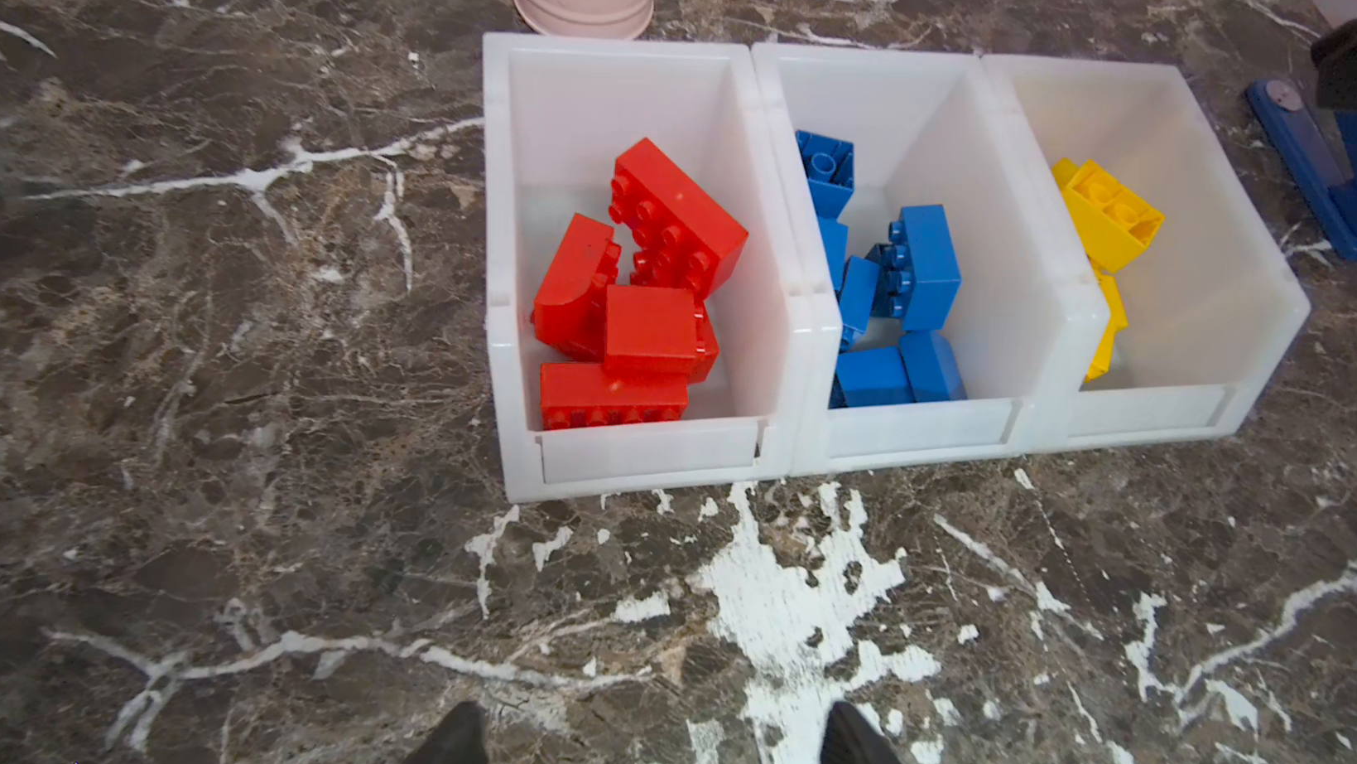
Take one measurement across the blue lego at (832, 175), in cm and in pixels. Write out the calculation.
True span ≈ 4.0 cm
Edges: (823, 136), (841, 209)
Span in pixels = sqrt((841 - 823)^2 + (209 - 136)^2) = 75 px
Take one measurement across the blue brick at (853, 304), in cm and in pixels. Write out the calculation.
True span ≈ 4.5 cm
Edges: (843, 350), (864, 259)
Span in pixels = sqrt((864 - 843)^2 + (350 - 259)^2) = 93 px
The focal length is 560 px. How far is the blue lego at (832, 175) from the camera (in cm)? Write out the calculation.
Distance from the camera = focal length * true span / span in pixels = 560 * 4.0 / 75 = 29.9 cm
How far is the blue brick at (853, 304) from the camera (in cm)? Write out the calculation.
Distance from the camera = focal length * true span / span in pixels = 560 * 4.5 / 93 = 27.1 cm
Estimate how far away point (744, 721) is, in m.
0.235
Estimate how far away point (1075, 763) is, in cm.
24.8
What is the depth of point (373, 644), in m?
0.226
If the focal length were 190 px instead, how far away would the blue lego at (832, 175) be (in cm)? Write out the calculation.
Distance from the camera = focal length * true span / span in pixels = 190 * 4.0 / 75 = 10.1 cm
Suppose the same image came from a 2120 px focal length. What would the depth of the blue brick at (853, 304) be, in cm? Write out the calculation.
Distance from the camera = focal length * true span / span in pixels = 2120 * 4.5 / 93 = 102.6 cm
